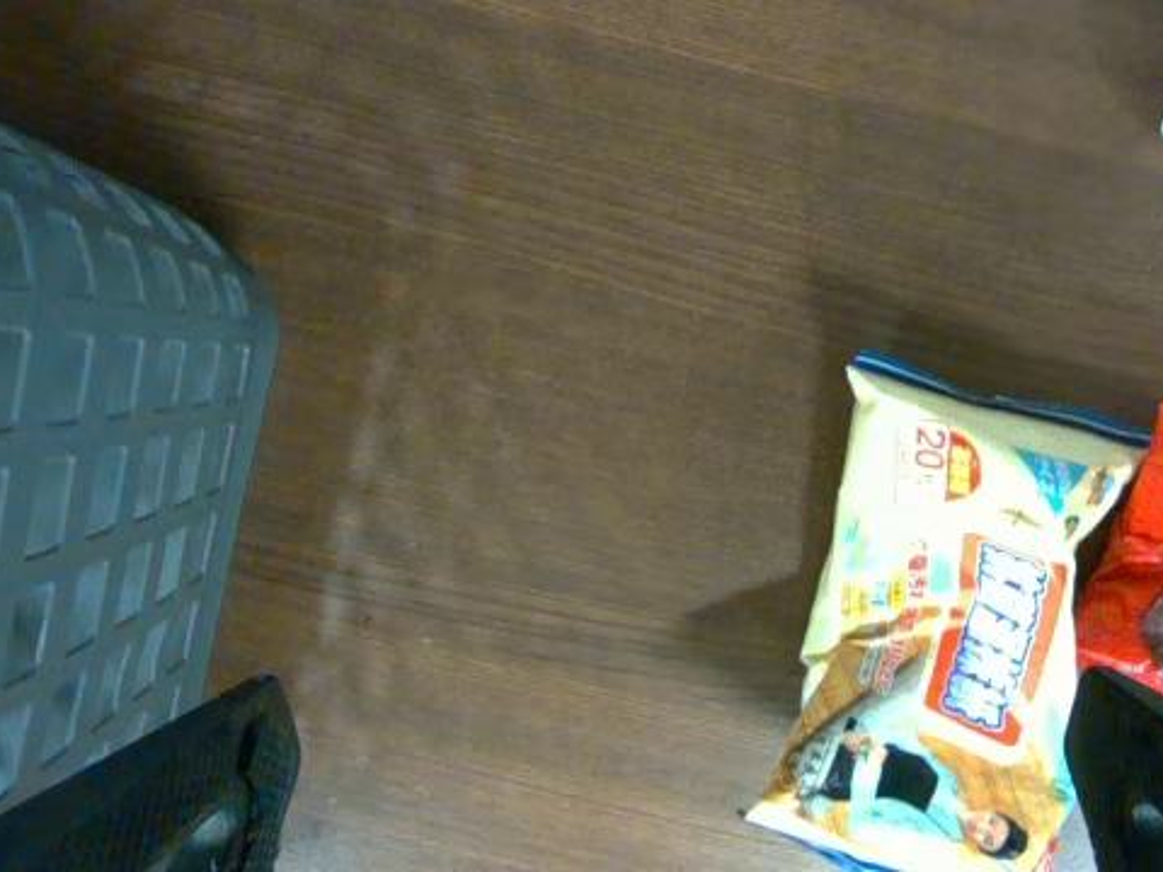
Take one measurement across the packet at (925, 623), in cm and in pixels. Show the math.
Real size ≈ 10.4 cm
Endpoints: (816, 598), (1071, 657)
Size in pixels = √((1071 - 816)² + (657 - 598)²) = 262 px
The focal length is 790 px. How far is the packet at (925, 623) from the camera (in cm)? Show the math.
Distance from the camera = focal length × real size / size in pixels = 790 × 10.4 / 262 = 31.4 cm
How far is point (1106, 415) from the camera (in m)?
0.35
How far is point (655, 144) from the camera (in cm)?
34.5
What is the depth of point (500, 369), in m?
0.35
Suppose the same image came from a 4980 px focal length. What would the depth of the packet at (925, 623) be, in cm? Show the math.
Distance from the camera = focal length × real size / size in pixels = 4980 × 10.4 / 262 = 197.7 cm
